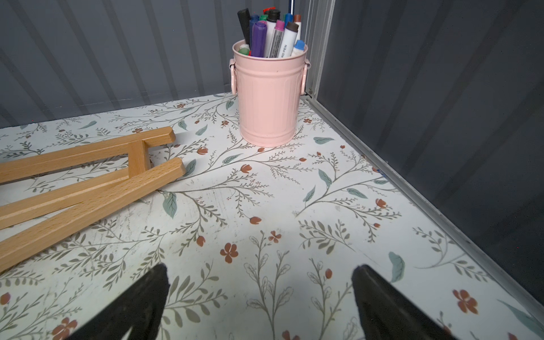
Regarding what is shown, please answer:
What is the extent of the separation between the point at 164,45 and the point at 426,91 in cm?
41.7

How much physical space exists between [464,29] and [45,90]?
60.8 cm

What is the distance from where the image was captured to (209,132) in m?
0.311

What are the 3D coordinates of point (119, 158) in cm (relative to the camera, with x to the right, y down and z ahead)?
(-20.3, -1.1, 26.9)

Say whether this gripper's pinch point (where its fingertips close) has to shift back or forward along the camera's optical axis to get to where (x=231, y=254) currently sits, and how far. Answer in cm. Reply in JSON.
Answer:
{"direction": "forward", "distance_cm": 8.4}

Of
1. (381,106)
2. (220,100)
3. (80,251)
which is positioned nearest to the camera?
(80,251)

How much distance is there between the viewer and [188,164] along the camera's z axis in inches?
10.25

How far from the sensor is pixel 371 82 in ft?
1.045

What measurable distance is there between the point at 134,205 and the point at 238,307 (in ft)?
0.512

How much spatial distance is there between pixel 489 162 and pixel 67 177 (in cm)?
49.8

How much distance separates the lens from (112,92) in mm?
363

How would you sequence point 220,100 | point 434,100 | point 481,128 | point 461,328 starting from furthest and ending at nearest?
point 220,100 > point 434,100 > point 481,128 > point 461,328

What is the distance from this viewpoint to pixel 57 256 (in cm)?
17.7

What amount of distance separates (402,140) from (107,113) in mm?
504

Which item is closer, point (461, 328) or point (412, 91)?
point (461, 328)

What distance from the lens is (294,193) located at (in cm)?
22.8

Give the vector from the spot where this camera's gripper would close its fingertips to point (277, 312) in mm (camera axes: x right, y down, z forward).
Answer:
(11, 55, 54)

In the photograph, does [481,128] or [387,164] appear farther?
[387,164]

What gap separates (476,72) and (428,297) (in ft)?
0.709

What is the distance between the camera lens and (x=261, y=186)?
0.236 metres

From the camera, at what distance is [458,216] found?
24.0cm

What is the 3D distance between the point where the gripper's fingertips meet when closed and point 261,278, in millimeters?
81

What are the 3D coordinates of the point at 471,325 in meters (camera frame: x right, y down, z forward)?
(0.158, 0.112, 0.144)

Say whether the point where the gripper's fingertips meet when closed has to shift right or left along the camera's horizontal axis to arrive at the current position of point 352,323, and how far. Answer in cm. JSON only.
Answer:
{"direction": "right", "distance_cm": 6.7}

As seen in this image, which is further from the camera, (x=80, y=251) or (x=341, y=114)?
(x=341, y=114)

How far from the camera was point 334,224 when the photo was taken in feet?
0.662

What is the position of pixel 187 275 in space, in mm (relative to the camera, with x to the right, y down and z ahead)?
(-67, 88, 167)
